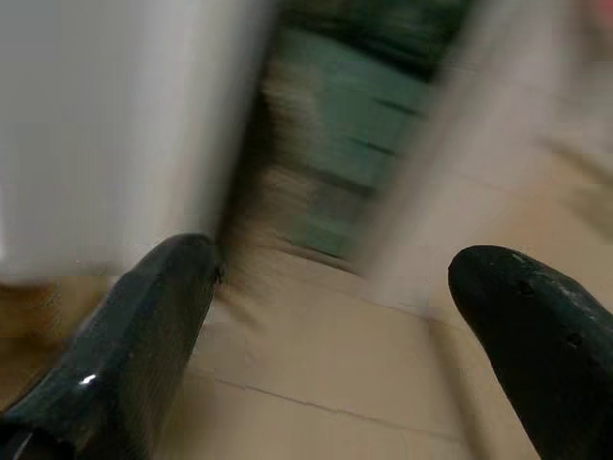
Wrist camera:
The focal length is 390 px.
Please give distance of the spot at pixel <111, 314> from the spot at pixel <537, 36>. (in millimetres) about 1038 millimetres
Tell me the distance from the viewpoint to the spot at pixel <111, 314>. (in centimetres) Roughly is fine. about 6 centimetres
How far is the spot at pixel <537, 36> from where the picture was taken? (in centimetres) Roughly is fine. about 84 centimetres
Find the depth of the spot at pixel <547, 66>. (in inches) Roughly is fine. about 34 inches
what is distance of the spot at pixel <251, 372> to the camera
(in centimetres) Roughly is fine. about 89 centimetres
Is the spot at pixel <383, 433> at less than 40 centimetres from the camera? no
